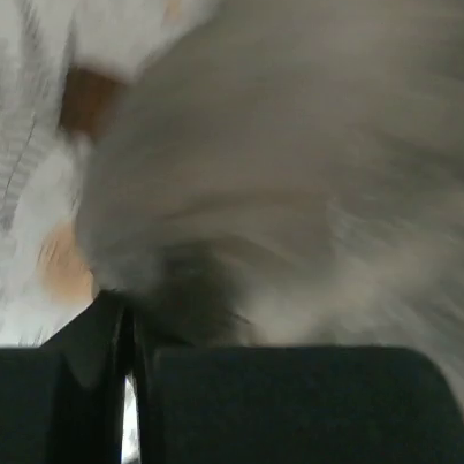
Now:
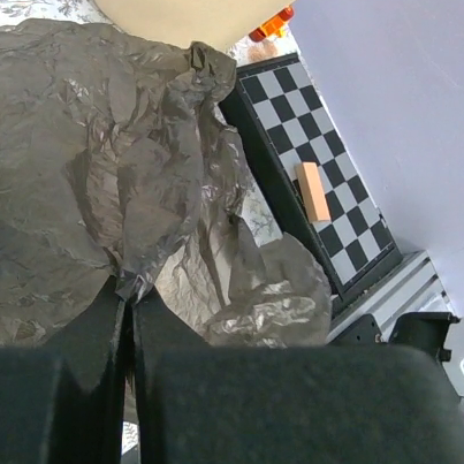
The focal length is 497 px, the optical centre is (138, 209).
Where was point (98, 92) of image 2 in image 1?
out of view
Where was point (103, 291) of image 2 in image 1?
on the gripper
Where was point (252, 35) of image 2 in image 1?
out of view
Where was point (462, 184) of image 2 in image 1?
out of view
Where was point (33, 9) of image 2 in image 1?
out of view
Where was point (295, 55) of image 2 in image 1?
out of view
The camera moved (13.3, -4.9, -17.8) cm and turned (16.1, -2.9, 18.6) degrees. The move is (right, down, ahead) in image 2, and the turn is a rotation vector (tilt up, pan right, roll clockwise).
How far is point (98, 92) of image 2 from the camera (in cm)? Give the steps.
Same point in image 1: out of view, so can't triangulate
Depth by eye: about 17.8 cm
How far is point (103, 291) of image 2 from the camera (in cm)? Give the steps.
Same point in image 1: it moves with the camera, so can't triangulate
Depth by eye: about 12.3 cm
